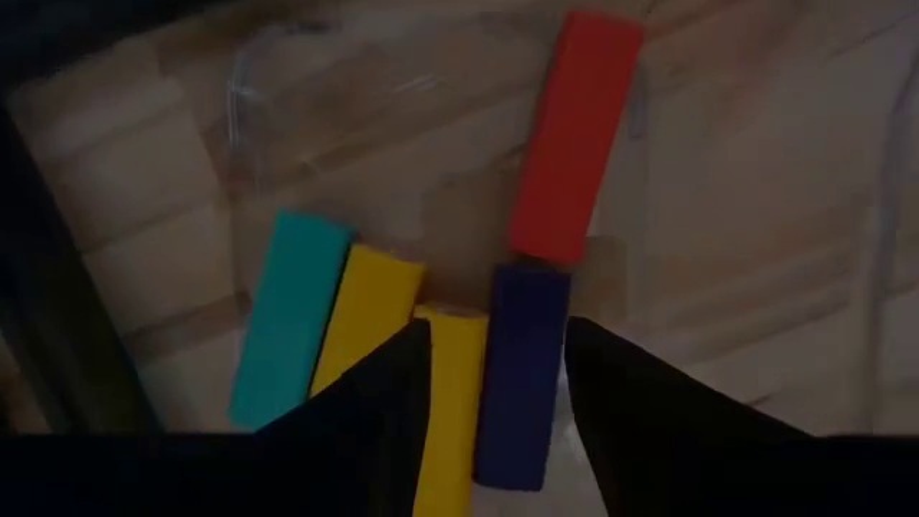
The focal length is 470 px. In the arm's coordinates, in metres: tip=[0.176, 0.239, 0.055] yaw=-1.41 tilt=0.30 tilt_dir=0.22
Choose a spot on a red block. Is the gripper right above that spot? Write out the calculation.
Red block: at (585, 95)
Going straight down, the gripper lands at: (497, 316)
Offset right in the picture ≈ 0.026 m
Offset up in the picture ≈ 0.069 m
Picture right, in the arm's axes = (cos(yaw), sin(yaw)) = (cos(-1.41), sin(-1.41)) = (0.160, -0.987)
Picture up, in the arm's axes = (-sin(yaw), cos(yaw)) = (0.987, 0.160)
Move = offset right * picture right + offset up * picture up = 0.026 * (0.160, -0.987) + 0.069 * (0.987, 0.160) = (0.072, -0.015) m
New position = tip + move = (0.176, 0.239) + (0.072, -0.015) = (0.248, 0.224) m
Length of the move = sqrt(0.072^2 + (-0.015)^2) = 0.074 m
Lined up (within 0.02 m)? 0.074 >= 0.02, so no
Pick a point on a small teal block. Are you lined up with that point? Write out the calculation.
Small teal block: at (310, 243)
Going straight down, the gripper lands at: (497, 316)
Offset right in the picture ≈ -0.060 m
Offset up in the picture ≈ 0.024 m
Picture right, in the arm's axes = (cos(yaw), sin(yaw)) = (cos(-1.41), sin(-1.41)) = (0.160, -0.987)
Picture up, in the arm's axes = (-sin(yaw), cos(yaw)) = (0.987, 0.160)
Move = offset right * picture right + offset up * picture up = -0.060 * (0.160, -0.987) + 0.024 * (0.987, 0.160) = (0.014, 0.063) m
New position = tip + move = (0.176, 0.239) + (0.014, 0.063) = (0.190, 0.302) m
Length of the move = sqrt(0.014^2 + 0.063^2) = 0.065 m
Lined up (within 0.02 m)? 0.065 >= 0.02, so no
